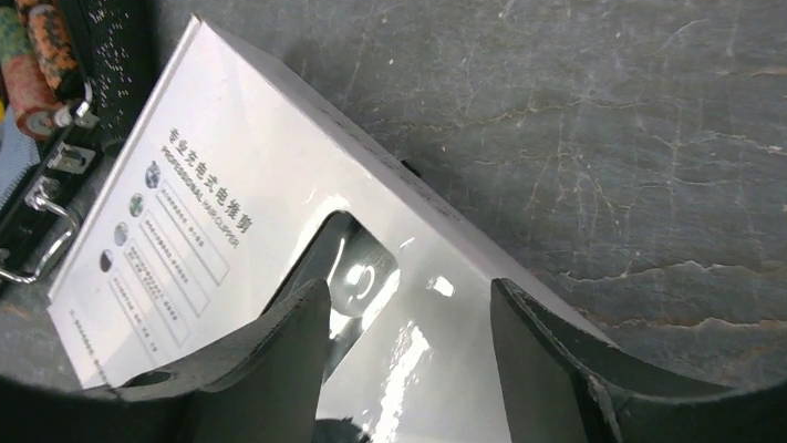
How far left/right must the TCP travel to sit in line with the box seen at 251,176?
left: 0.073 m
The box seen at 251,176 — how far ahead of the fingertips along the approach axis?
roughly 0.078 m
